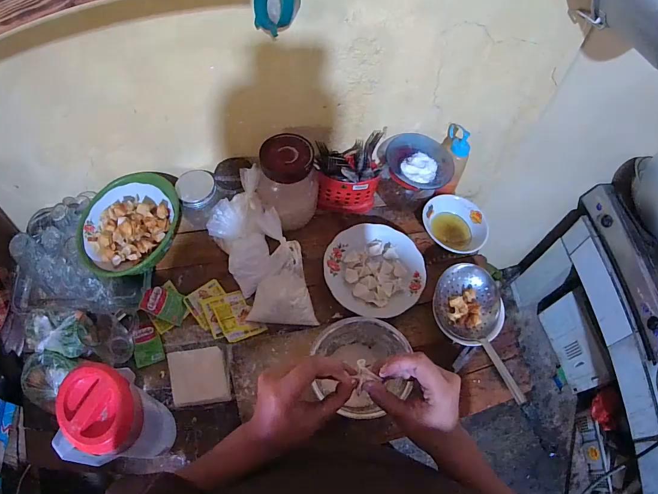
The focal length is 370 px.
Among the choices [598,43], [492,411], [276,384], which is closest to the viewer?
[276,384]

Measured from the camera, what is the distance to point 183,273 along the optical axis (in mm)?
746

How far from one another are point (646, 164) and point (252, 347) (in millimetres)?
1441

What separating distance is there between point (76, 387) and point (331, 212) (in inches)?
26.38

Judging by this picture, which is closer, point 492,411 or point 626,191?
point 626,191

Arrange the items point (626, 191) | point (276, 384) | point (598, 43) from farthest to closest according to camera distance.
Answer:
point (626, 191) → point (598, 43) → point (276, 384)

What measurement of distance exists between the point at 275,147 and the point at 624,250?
1270 mm

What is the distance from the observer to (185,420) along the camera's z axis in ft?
1.95

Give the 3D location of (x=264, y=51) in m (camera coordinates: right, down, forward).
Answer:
(-0.110, -0.329, 0.558)

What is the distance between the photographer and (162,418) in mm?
538

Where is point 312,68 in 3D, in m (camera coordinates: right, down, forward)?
(-0.031, -0.317, 0.609)

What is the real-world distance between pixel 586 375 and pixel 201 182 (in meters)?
1.77

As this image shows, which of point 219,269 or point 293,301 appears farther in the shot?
point 219,269

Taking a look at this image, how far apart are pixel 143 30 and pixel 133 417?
22.61 inches

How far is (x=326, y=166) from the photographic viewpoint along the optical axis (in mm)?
749

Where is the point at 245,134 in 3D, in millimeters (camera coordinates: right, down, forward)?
(-169, -223, 706)

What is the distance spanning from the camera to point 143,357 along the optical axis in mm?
648

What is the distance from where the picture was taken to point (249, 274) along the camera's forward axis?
71.0 centimetres

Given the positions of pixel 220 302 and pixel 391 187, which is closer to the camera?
pixel 220 302

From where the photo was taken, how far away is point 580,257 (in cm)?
124.3

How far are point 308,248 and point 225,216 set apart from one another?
0.19 m

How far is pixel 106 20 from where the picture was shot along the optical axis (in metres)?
0.43

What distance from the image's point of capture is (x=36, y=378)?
527 millimetres
